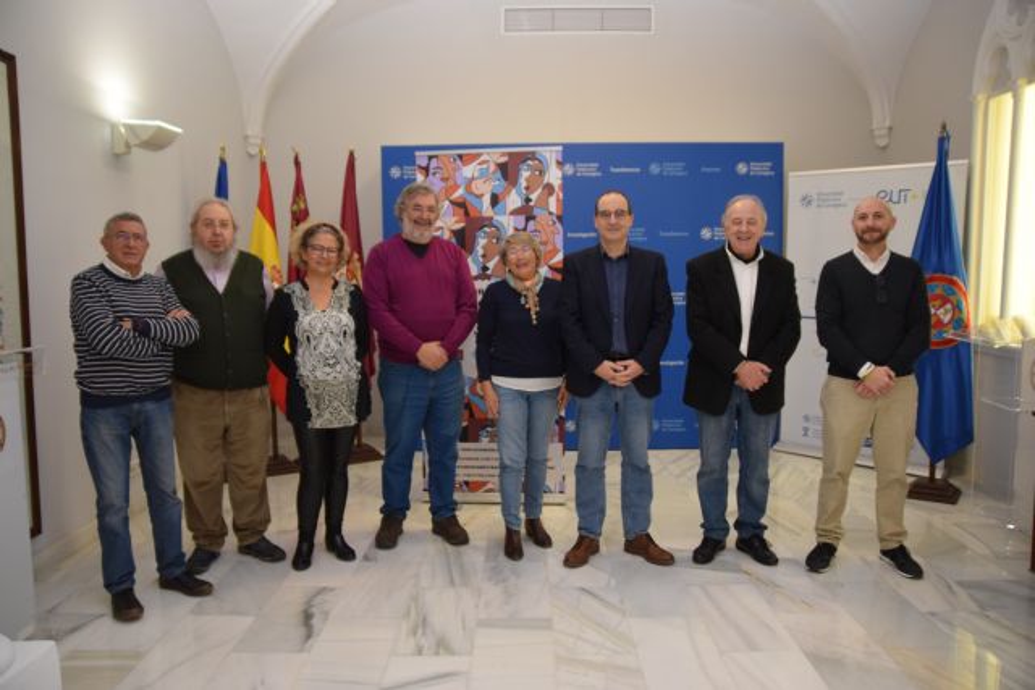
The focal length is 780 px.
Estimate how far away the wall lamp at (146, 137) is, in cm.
405.1
